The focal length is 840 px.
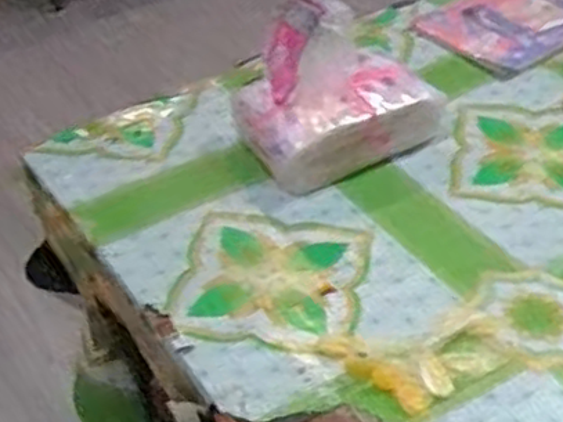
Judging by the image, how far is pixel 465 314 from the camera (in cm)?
63.7

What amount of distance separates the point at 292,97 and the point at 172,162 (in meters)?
0.156

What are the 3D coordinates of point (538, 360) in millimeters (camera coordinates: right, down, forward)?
(186, 108, 609)

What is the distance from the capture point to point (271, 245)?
0.709 m

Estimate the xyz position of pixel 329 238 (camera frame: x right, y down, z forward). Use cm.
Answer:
(4.1, 2.4, 71.4)

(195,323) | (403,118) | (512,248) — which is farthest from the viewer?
(403,118)

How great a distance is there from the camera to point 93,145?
0.832 metres

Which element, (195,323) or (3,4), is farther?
(3,4)

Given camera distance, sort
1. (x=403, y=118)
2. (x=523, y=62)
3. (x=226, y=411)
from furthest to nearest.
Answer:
(x=523, y=62) → (x=403, y=118) → (x=226, y=411)

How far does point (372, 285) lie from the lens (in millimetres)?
668

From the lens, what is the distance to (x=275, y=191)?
0.757m

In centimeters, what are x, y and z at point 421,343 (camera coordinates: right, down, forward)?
(10.1, 9.6, 61.0)

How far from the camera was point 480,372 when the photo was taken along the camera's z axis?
1.954 feet

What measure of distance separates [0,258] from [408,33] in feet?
3.147

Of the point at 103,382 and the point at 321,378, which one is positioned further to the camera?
the point at 103,382

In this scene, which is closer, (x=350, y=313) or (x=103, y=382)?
(x=350, y=313)

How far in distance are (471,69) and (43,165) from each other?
46.3 centimetres

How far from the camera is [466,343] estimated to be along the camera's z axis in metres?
0.614

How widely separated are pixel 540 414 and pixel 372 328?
0.131 meters

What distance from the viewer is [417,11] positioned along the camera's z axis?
1.016 m

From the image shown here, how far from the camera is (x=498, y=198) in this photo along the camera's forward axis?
758 millimetres

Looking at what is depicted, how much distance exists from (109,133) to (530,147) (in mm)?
410
